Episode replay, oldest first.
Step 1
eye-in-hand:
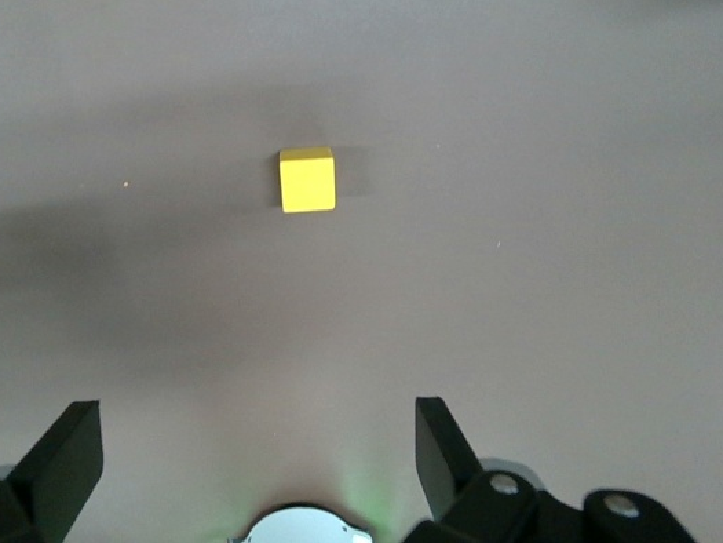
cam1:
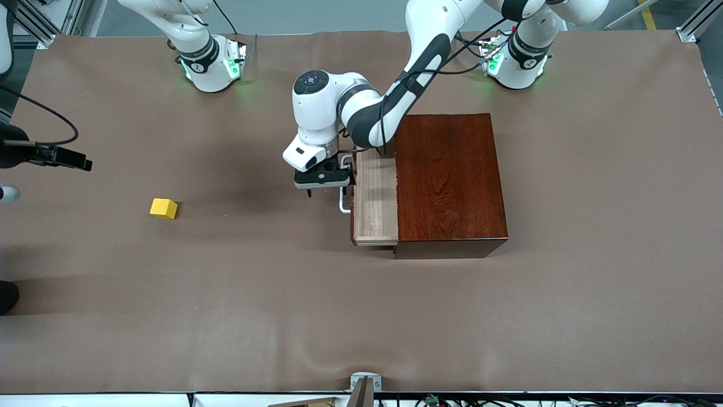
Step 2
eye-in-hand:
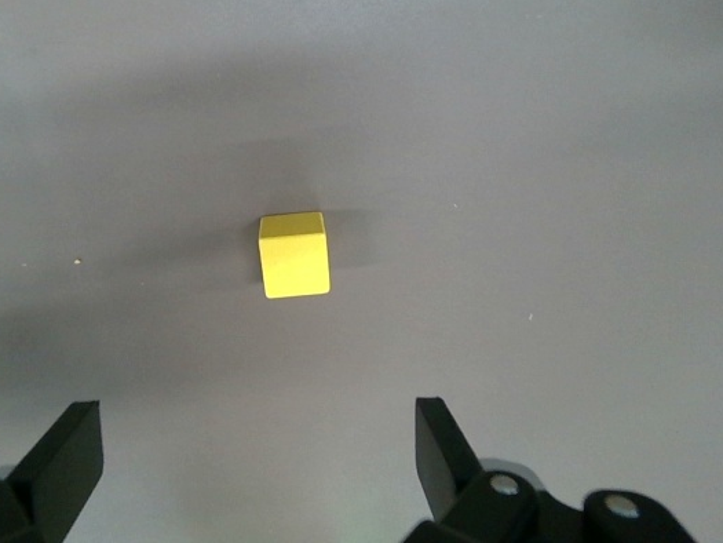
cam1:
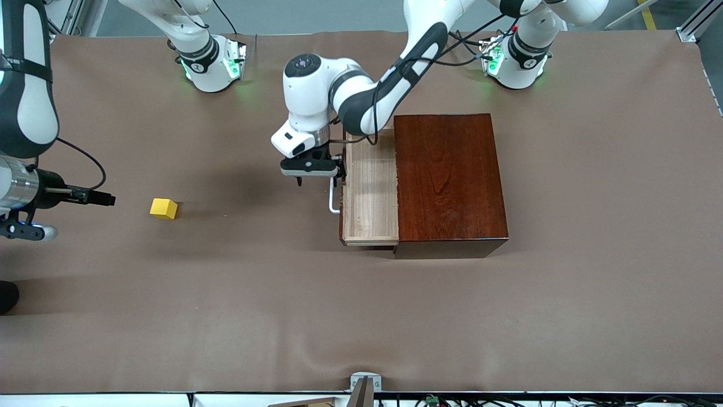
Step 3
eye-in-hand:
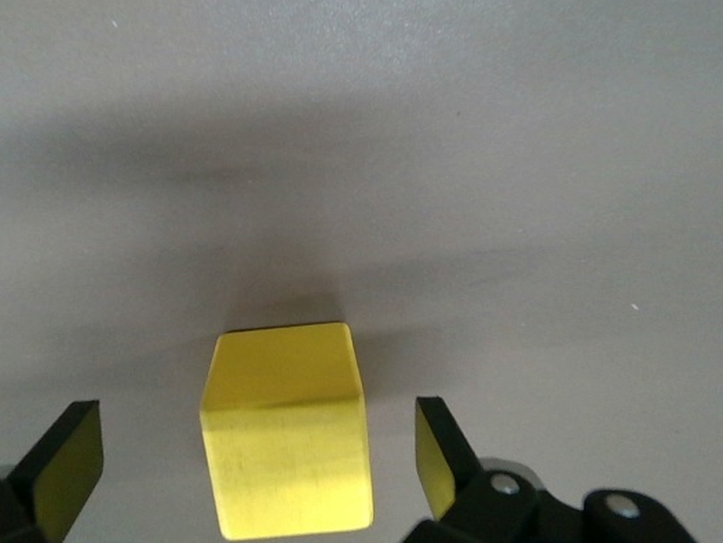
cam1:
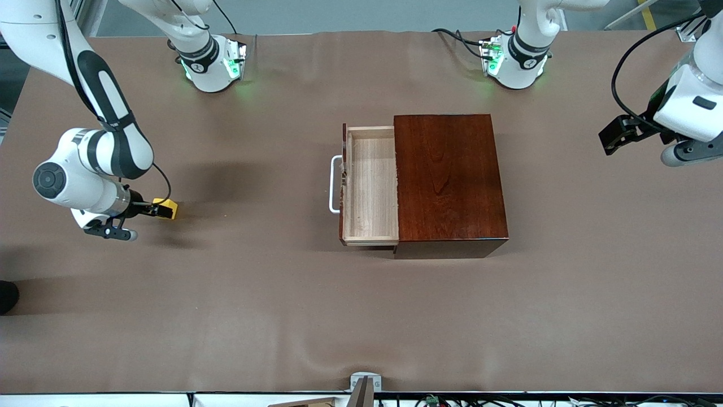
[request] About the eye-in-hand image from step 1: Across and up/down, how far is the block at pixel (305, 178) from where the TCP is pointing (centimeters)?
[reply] 2.4 cm right and 5.4 cm up to line up with the block at pixel (305, 178).
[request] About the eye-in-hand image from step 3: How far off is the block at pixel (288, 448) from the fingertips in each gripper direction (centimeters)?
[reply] To get to the block at pixel (288, 448): 0.9 cm right, 1.1 cm down and 0.3 cm back.
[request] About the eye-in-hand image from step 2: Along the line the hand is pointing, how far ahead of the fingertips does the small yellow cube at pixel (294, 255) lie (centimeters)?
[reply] 23.0 cm in the pointing direction.
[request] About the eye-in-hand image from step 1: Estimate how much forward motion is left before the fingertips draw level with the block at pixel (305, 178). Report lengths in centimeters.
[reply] It's 33.4 cm.
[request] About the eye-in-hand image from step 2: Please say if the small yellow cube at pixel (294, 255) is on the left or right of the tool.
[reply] Should be right.
